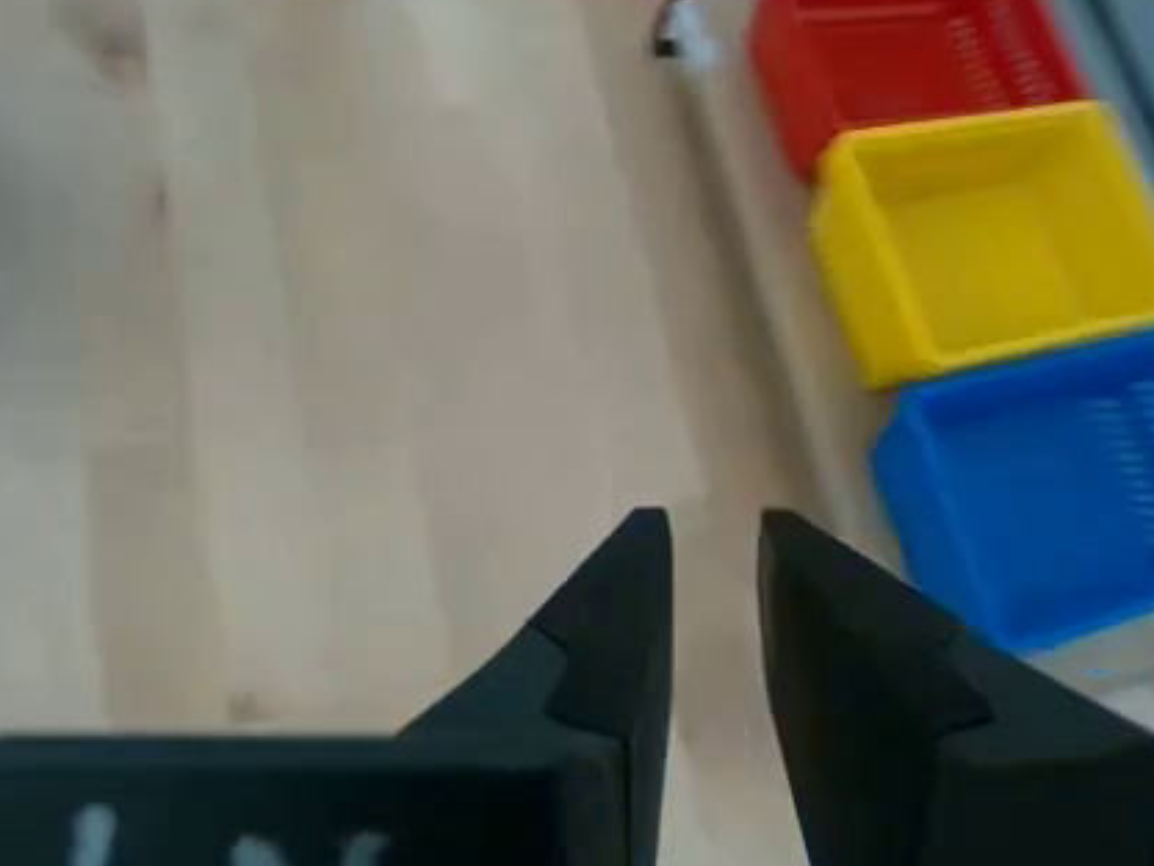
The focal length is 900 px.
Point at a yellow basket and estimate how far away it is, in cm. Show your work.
Location: (994, 253)
Endpoints: (823, 269), (1149, 194)
Size in pixels = sqrt((1149 - 823)^2 + (269 - 194)^2) = 335 px
Physical size ≈ 16.1 cm
Distance from the camera = focal length * physical size / size in pixels = 900 * 16.1 / 335 = 43.3 cm
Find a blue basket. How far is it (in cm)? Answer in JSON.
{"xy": [1058, 460], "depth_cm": 43.9}
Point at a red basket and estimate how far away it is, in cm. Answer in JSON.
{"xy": [903, 29], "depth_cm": 50.1}
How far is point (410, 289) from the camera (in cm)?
45.5
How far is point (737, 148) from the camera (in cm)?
47.6
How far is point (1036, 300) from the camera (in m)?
0.46
